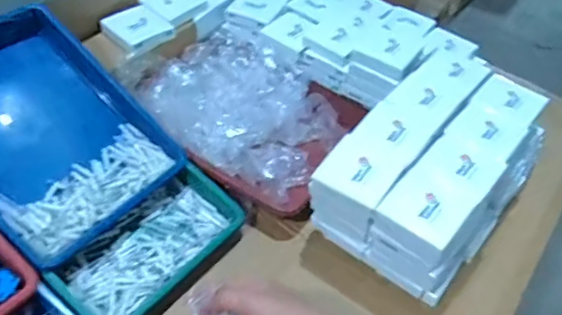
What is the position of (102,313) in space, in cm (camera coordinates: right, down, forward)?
(-20.8, 18.3, 60.9)

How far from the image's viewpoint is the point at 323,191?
64.0cm

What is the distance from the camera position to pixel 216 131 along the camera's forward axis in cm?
79.2

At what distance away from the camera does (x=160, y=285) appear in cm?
63.8

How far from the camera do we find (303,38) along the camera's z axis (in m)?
0.868

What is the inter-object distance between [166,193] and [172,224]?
51 mm

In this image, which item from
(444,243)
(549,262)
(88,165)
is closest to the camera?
(444,243)

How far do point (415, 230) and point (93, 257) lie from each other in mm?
392

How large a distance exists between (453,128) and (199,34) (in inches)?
19.40

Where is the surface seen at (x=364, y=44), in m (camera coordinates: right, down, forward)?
(0.131, -0.178, 0.823)

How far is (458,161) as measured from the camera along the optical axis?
649 millimetres

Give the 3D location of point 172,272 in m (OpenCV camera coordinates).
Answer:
(-0.136, 0.144, 0.653)

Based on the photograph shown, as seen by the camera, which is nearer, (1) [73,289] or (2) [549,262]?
(1) [73,289]

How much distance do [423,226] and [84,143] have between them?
46.1 cm

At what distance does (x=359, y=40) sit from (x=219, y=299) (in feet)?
1.659

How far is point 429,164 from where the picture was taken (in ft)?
2.106

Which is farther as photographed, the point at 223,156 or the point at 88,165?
the point at 223,156

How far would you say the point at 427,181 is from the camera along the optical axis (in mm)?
619

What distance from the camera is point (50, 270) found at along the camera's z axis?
0.609 meters

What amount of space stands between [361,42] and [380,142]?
23.5 cm

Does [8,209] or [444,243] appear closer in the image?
[444,243]

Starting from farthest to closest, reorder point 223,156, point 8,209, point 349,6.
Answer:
point 349,6
point 223,156
point 8,209

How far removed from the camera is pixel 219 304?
1.626 ft
